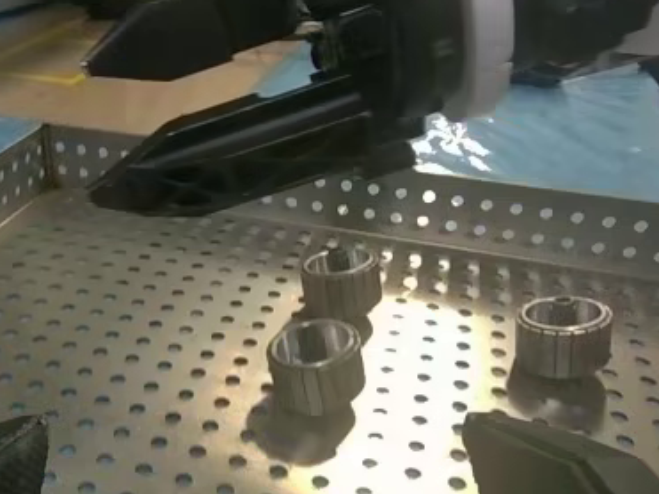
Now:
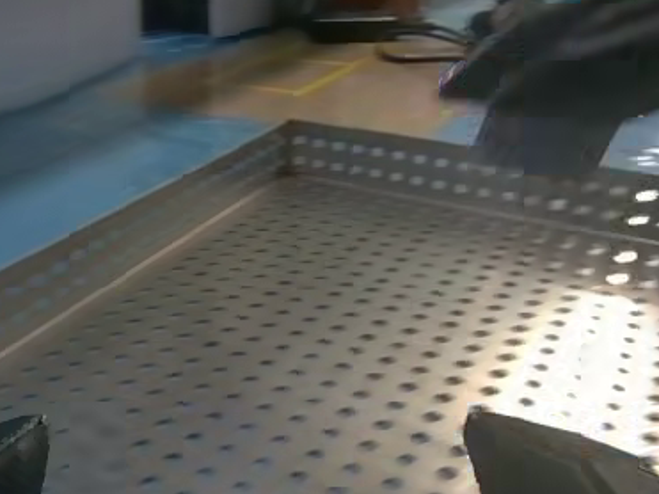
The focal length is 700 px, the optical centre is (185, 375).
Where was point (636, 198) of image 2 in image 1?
[419, 199]
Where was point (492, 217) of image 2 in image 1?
[278, 225]
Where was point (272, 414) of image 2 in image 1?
out of view
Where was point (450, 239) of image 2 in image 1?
[233, 256]
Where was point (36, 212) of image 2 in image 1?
out of view
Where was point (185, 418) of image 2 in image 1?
out of view
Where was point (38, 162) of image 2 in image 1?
out of view
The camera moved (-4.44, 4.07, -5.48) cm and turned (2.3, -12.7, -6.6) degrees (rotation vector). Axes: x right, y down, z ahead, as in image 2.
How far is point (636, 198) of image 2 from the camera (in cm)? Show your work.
Same point in image 1: (419, 199)
Lens distortion: too large to triangulate
Estimated depth ≈ 39.9 cm
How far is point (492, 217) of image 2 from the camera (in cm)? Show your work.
Same point in image 1: (278, 225)
Lens distortion: small
Without the rotation = (278, 225) rotated by (-2.3, 12.7, 6.6) degrees = (458, 268)
Shift in y = 268 - 217 = 51 px
Pixels from centre = 268 - 375 = -107 px
Depth = (focal length · move down - pixels from centre · move ahead) / shift = (700 · 4.07 - (-107) · (-5.48)) / 51 = (2849 - 586.36) / 51 = 2262.64 / 51 = 44.4 cm
